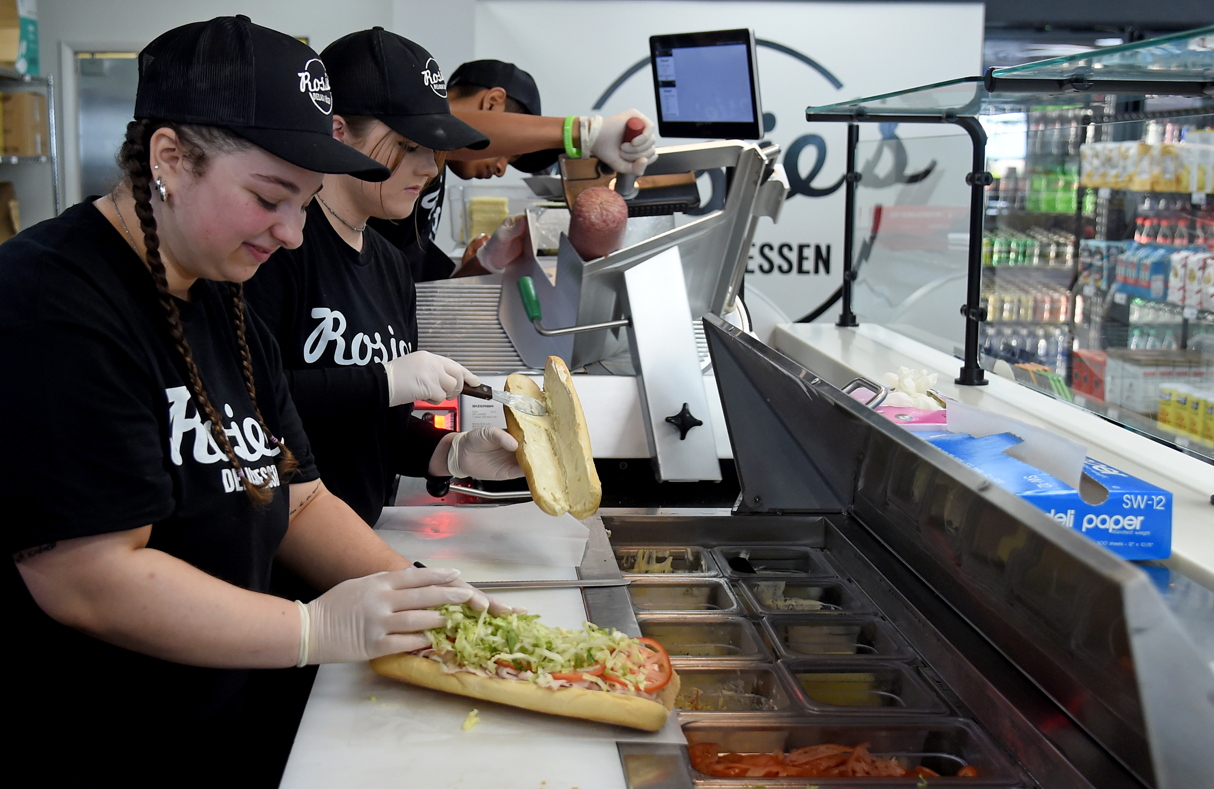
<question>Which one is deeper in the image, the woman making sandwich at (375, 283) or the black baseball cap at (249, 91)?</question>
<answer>woman making sandwich</answer>
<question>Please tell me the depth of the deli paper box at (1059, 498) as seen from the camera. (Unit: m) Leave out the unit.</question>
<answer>1.36</answer>
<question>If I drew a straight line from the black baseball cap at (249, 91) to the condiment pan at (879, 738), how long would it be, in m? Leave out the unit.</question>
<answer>0.87</answer>
